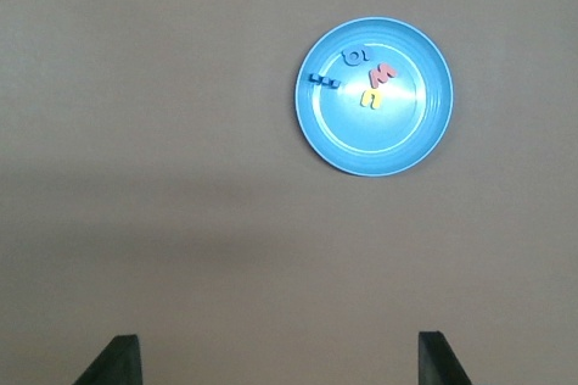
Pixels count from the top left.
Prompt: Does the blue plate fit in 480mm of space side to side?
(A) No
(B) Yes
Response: B

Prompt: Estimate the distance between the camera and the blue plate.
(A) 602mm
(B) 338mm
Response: A

